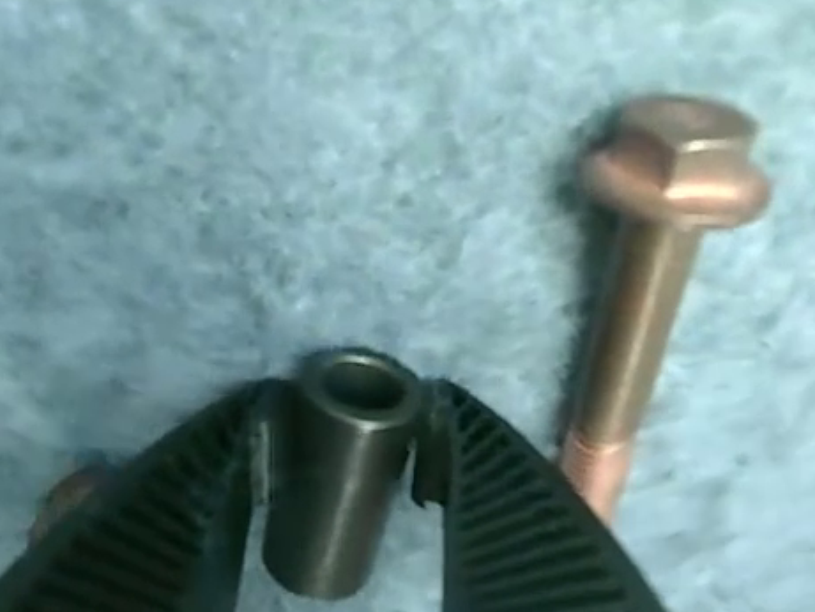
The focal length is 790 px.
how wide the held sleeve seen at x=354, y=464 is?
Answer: 2.0 cm
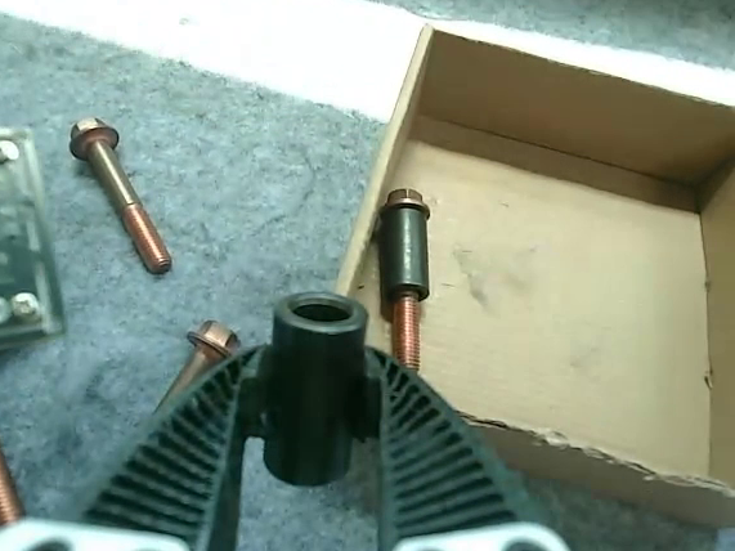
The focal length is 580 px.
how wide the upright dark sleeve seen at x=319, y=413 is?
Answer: 2.1 cm
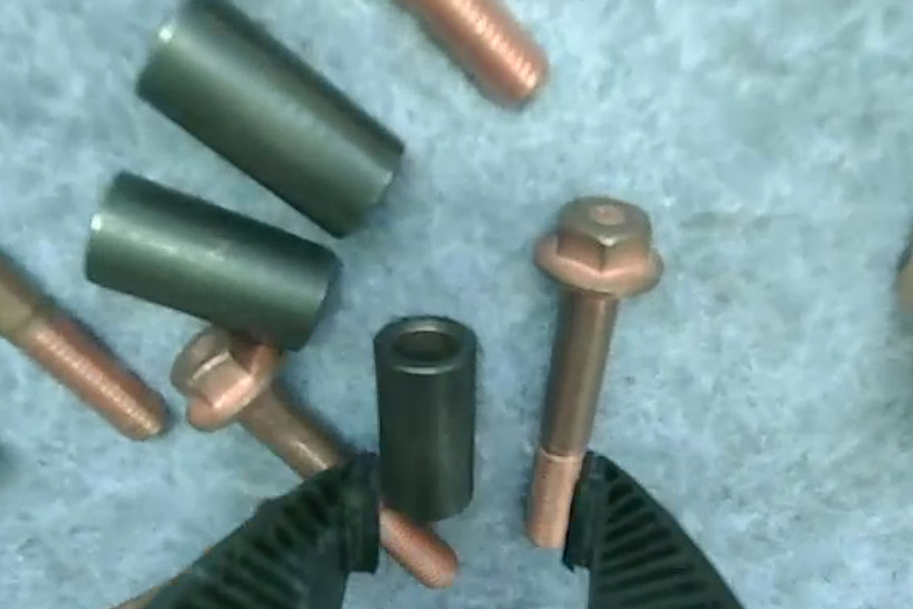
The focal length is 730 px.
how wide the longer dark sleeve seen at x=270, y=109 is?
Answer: 1.7 cm
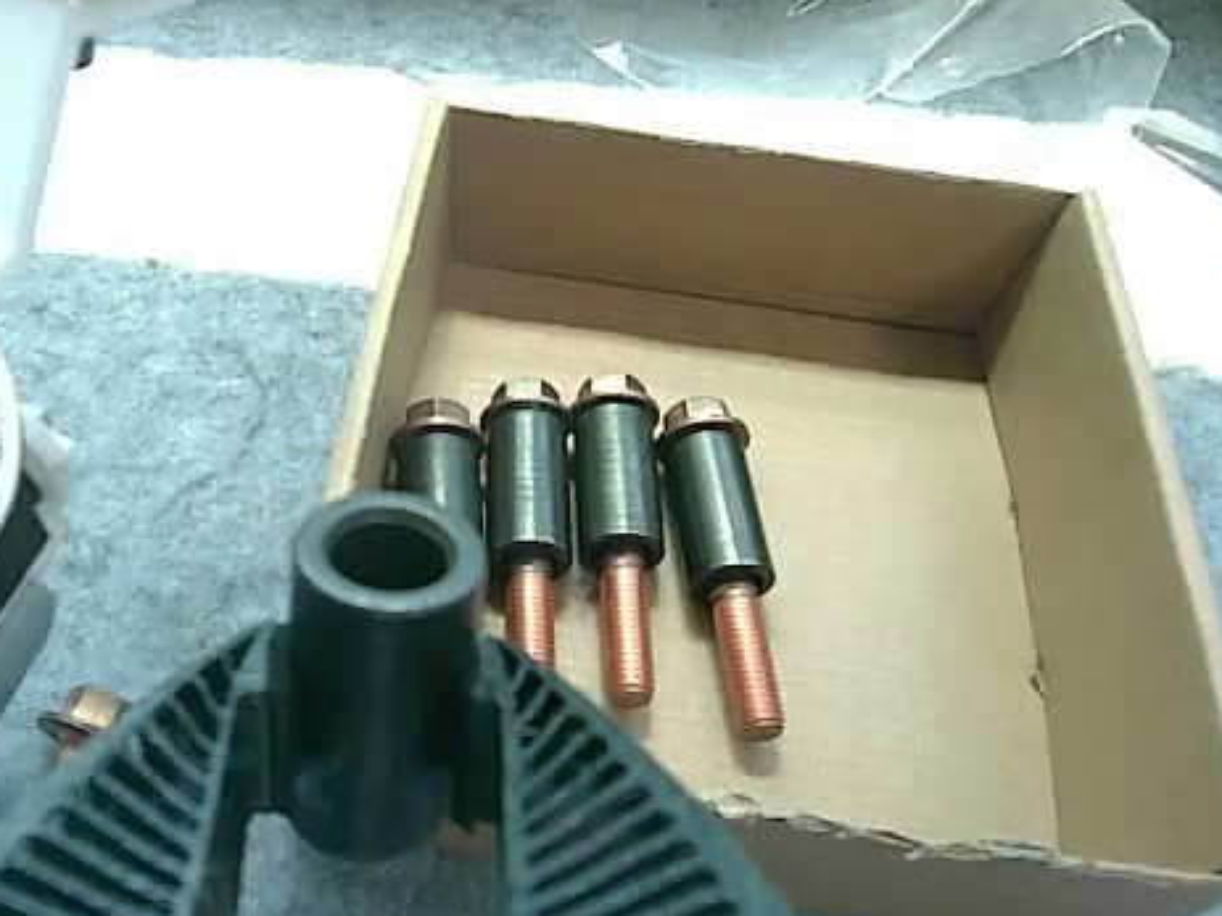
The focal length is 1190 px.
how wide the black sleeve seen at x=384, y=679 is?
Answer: 1.7 cm
